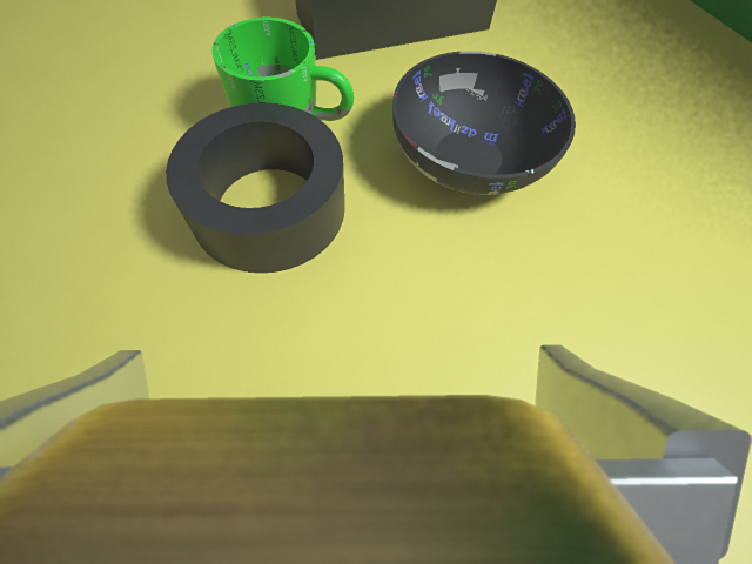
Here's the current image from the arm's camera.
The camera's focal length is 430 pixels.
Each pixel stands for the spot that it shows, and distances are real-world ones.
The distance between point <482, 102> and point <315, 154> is 0.169 m.
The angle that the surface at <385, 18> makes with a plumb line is 0 deg.
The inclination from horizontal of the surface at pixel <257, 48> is 87 deg.
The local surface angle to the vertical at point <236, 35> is 1 deg.
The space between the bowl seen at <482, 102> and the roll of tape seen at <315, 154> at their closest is 0.044 m.
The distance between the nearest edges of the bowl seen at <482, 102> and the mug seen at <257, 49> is 0.031 m.
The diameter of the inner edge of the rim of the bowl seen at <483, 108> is 0.129 m.
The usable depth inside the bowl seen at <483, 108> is 0.047 m.
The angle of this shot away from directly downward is 28 deg.
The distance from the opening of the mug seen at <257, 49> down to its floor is 0.057 m.
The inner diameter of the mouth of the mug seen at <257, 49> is 0.067 m.
